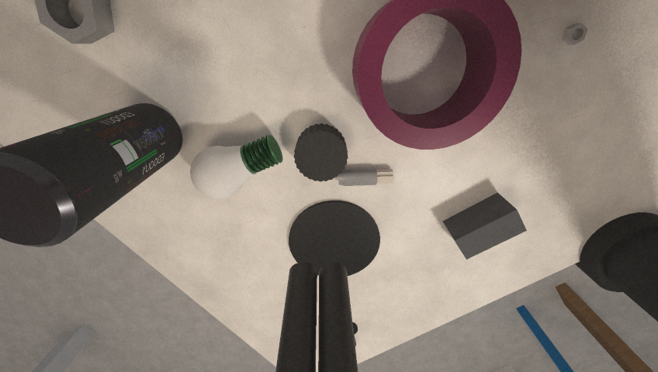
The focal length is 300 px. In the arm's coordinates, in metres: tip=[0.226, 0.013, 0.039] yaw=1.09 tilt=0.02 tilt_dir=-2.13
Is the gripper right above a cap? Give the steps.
Cap: pixel (320, 153)
Where the gripper would land: (322, 169)
Offset right in the picture ≈ -0.001 m
Offset up in the picture ≈ 0.015 m
Picture right, in the arm's axes = (cos(yaw), sin(yaw)) = (cos(1.09), sin(1.09)) = (0.462, 0.887)
Picture up, in the arm's axes = (-sin(yaw), cos(yaw)) = (-0.887, 0.462)
Move = offset right · picture right + offset up · picture up = -0.001 · (0.462, 0.887) + 0.015 · (-0.887, 0.462) = (-0.014, 0.006) m
Goal = tip + move = (0.226, 0.013) + (-0.014, 0.006) = (0.212, 0.019) m
Length of the move = √((-0.014)² + 0.006²) = 0.015 m
Lined up (within 0.02 m)? 0.015 < 0.02, so yes
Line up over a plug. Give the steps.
Plug: pixel (365, 177)
Where the gripper would land: (322, 169)
Offset right in the picture ≈ 0.039 m
Offset up in the picture ≈ -0.012 m
Picture right, in the arm's axes = (cos(yaw), sin(yaw)) = (cos(1.09), sin(1.09)) = (0.462, 0.887)
Picture up, in the arm's axes = (-sin(yaw), cos(yaw)) = (-0.887, 0.462)
Move = offset right · picture right + offset up · picture up = 0.039 · (0.462, 0.887) + (-0.012) · (-0.887, 0.462) = (0.029, 0.029) m
Goal = tip + move = (0.226, 0.013) + (0.029, 0.029) = (0.255, 0.042) m
Length of the move = √(0.029² + 0.029²) = 0.041 m
Lined up already (within 0.02 m)? 0.041 ≥ 0.02, so no
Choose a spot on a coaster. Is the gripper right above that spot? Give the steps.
Coaster: pixel (334, 235)
Where the gripper would land: (322, 169)
Offset right in the picture ≈ 0.013 m
Offset up in the picture ≈ -0.081 m
Picture right, in the arm's axes = (cos(yaw), sin(yaw)) = (cos(1.09), sin(1.09)) = (0.462, 0.887)
Picture up, in the arm's axes = (-sin(yaw), cos(yaw)) = (-0.887, 0.462)
Move = offset right · picture right + offset up · picture up = 0.013 · (0.462, 0.887) + (-0.081) · (-0.887, 0.462) = (0.078, -0.026) m
Goal = tip + move = (0.226, 0.013) + (0.078, -0.026) = (0.304, -0.013) m
Length of the move = √(0.078² + (-0.026)²) = 0.082 m
Lined up (within 0.02 m)? 0.082 ≥ 0.02, so no
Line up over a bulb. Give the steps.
Bulb: pixel (232, 166)
Where the gripper would land: (322, 169)
Offset right in the picture ≈ -0.071 m
Offset up in the picture ≈ 0.007 m
Picture right, in the arm's axes = (cos(yaw), sin(yaw)) = (cos(1.09), sin(1.09)) = (0.462, 0.887)
Picture up, in the arm's axes = (-sin(yaw), cos(yaw)) = (-0.887, 0.462)
Move = offset right · picture right + offset up · picture up = -0.071 · (0.462, 0.887) + 0.007 · (-0.887, 0.462) = (-0.039, -0.060) m
Goal = tip + move = (0.226, 0.013) + (-0.039, -0.060) = (0.187, -0.047) m
Length of the move = √((-0.039)² + (-0.060)²) = 0.072 m
Lined up already (within 0.02 m)? 0.072 ≥ 0.02, so no
